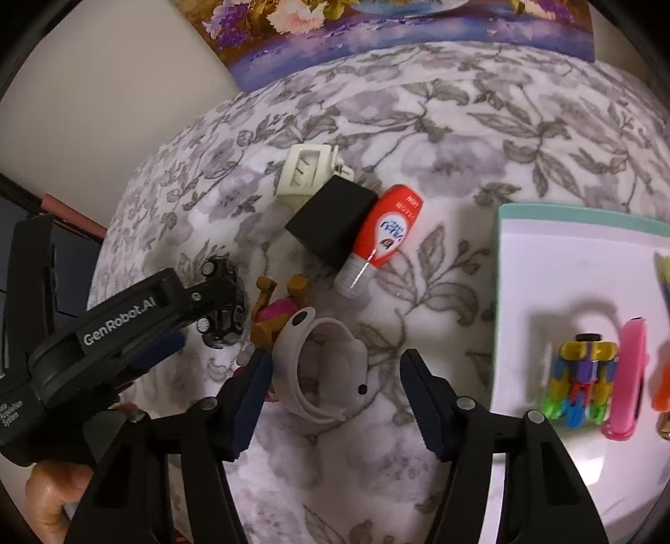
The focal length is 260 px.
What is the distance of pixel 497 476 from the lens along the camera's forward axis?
0.091 meters

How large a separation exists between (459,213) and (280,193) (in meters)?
0.121

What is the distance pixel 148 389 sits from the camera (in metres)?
0.225

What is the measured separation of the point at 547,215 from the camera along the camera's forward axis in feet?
0.326

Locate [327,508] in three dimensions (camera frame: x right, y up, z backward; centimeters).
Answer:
(-0.4, -14.6, -12.3)

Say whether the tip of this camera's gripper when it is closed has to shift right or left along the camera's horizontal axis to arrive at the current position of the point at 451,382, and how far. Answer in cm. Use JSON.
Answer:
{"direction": "right", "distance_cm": 6.2}

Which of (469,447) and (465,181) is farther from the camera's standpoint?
(465,181)

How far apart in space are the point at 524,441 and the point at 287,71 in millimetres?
465

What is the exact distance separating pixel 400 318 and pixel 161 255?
0.960 feet

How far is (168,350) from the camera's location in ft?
0.588

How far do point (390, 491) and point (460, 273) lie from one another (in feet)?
0.448

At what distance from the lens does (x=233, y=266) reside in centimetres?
20.7

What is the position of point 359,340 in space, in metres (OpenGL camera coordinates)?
(0.014, -0.030, -0.144)

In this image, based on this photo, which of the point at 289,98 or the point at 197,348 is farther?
the point at 289,98

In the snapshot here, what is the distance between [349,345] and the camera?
140 mm

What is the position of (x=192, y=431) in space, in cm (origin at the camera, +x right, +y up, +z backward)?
(-4.3, -4.3, -6.0)

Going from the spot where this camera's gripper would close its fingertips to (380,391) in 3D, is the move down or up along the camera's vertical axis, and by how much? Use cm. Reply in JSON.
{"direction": "down", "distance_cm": 2.3}

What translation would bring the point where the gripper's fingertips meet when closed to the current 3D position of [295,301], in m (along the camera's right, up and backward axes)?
(-0.026, 0.028, -0.034)

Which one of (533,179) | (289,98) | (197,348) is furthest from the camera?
(289,98)

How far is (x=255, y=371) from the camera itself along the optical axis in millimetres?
96

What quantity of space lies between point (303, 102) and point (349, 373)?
0.965 feet

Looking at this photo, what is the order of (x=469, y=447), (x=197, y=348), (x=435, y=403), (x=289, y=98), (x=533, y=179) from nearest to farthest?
(x=469, y=447) < (x=435, y=403) < (x=533, y=179) < (x=197, y=348) < (x=289, y=98)

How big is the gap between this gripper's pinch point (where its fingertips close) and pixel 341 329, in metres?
0.018

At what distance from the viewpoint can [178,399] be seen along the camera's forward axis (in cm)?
20.1

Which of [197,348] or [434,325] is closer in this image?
[434,325]

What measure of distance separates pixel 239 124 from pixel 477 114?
0.996 feet

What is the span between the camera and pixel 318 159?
0.172 m
